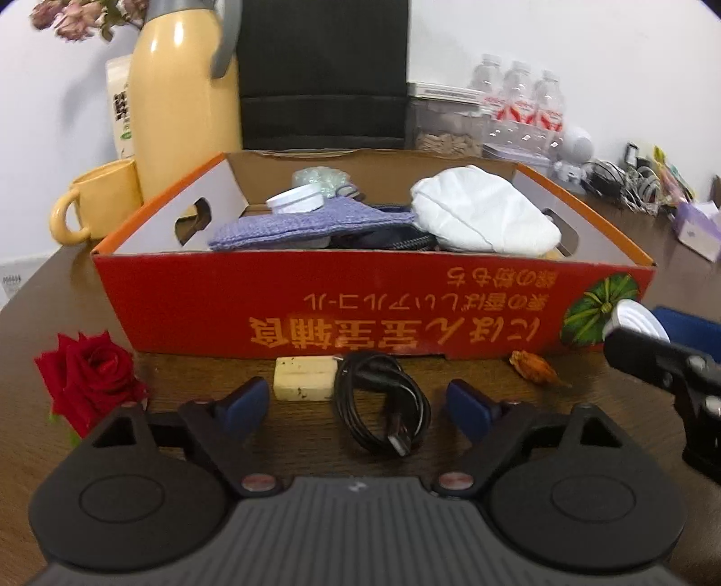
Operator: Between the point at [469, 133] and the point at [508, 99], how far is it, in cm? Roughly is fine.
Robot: 15 centimeters.
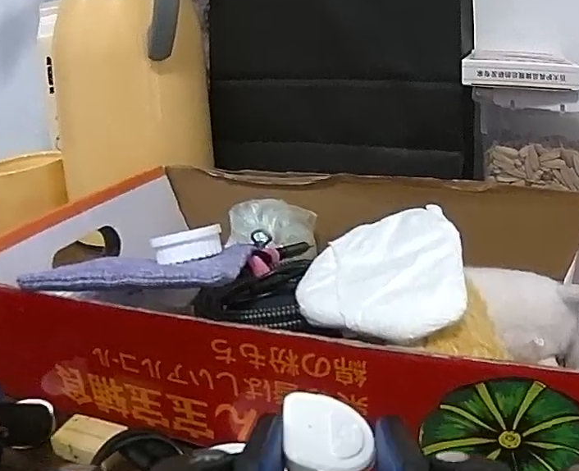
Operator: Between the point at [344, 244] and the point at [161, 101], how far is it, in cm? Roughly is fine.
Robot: 25 centimeters.
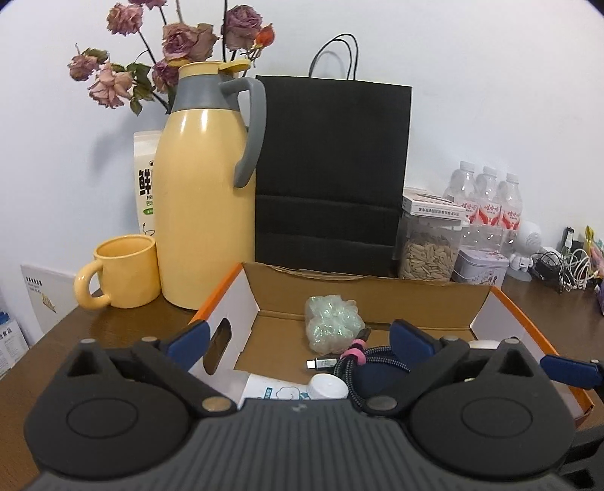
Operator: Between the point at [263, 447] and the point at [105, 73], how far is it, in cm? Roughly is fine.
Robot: 46 centimeters.
